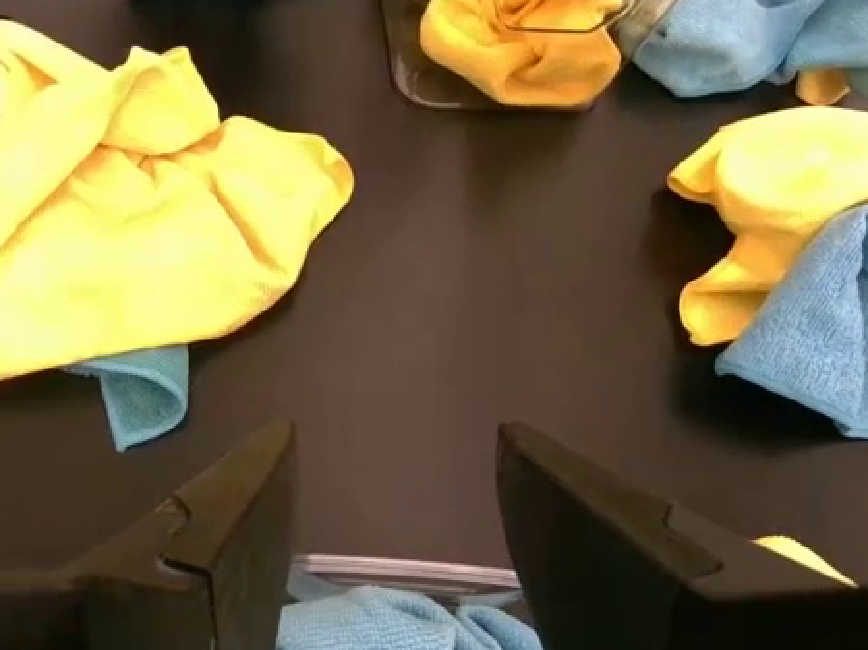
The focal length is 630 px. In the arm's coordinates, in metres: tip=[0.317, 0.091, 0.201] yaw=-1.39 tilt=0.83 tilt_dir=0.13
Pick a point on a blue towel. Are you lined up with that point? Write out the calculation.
Blue towel: pixel (379, 641)
Going straight down, the gripper lands at: (341, 576)
Gap right in the picture ≈ 0.008 m
Gap up in the picture ≈ -0.028 m
Picture right, in the arm's axes = (cos(yaw), sin(yaw)) = (cos(-1.39), sin(-1.39)) = (0.180, -0.984)
Picture up, in the arm's axes = (-sin(yaw), cos(yaw)) = (0.984, 0.180)
Move = gap right × picture right + gap up × picture up = 0.008 × (0.180, -0.984) + (-0.028) × (0.984, 0.180) = (-0.026, -0.013) m
New position = tip + move = (0.317, 0.091) + (-0.026, -0.013) = (0.291, 0.078) m
Distance to move = √((-0.026)² + (-0.013)²) = 0.029 m
Lined up (within 0.02 m)? 0.029 ≥ 0.02, so no
